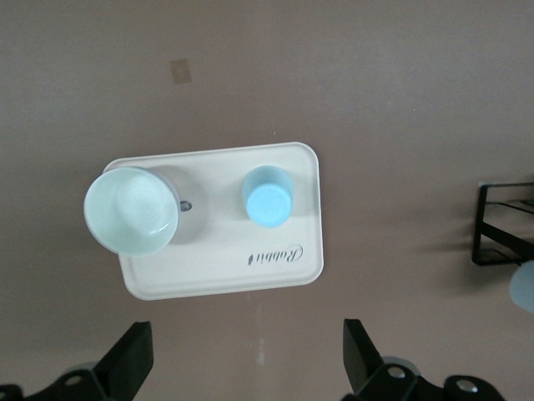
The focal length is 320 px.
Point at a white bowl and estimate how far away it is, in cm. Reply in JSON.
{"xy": [134, 210], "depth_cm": 45.6}
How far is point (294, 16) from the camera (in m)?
0.42
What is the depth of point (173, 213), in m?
0.44
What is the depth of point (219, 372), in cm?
55.3
